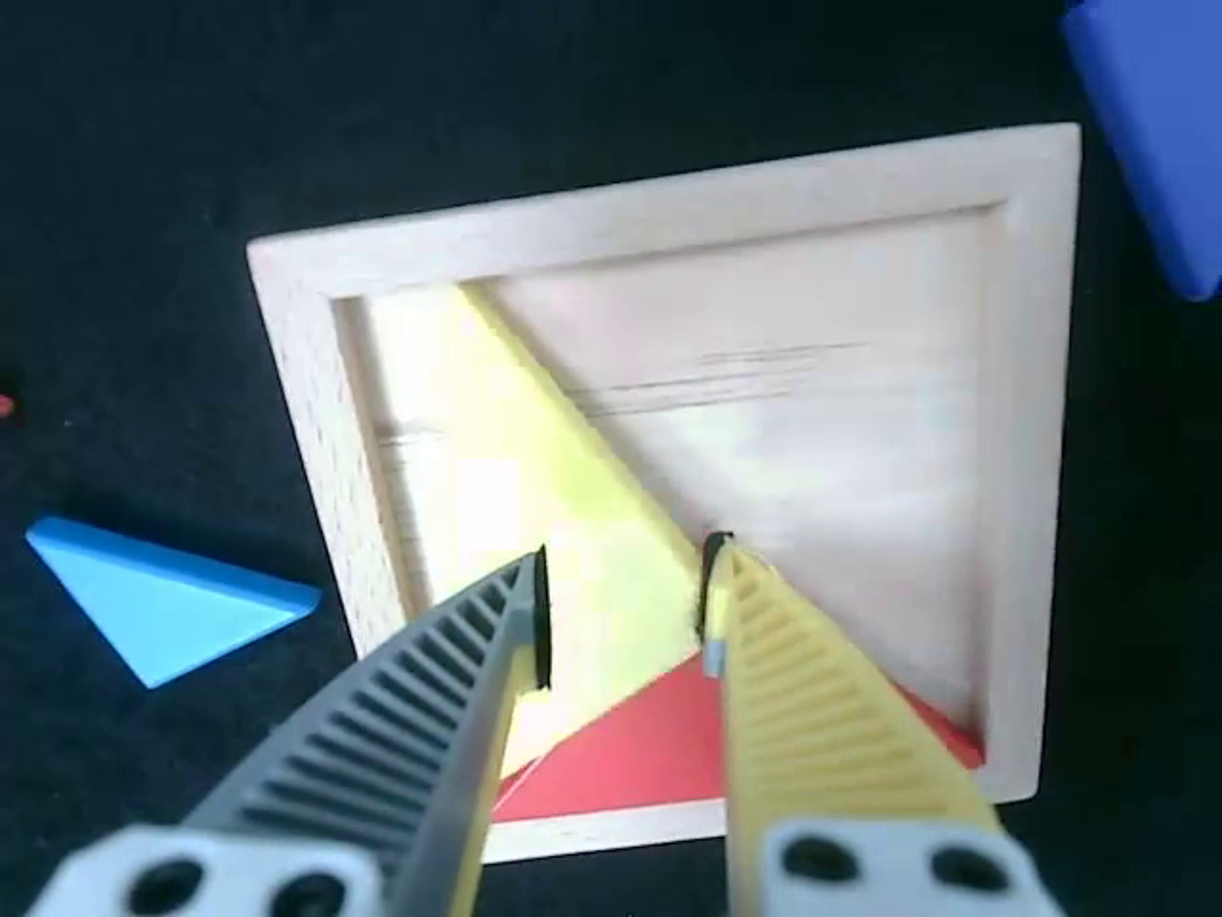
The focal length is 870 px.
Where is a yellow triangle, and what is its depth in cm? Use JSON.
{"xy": [480, 480], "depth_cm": 14.2}
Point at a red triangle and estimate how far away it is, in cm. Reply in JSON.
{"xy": [631, 734], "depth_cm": 15.7}
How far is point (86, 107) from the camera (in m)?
0.12
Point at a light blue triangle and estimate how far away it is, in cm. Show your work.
Location: (163, 598)
Opposite edges: (141, 680), (177, 550)
Span in the image = √((177 - 141)² + (680 - 550)²) = 135 px
Real span ≈ 2.5 cm
Depth = focal length · real span / span in the image = 870 · 2.5 / 135 = 16.1 cm
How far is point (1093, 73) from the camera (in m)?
0.12
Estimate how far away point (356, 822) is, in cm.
7.9
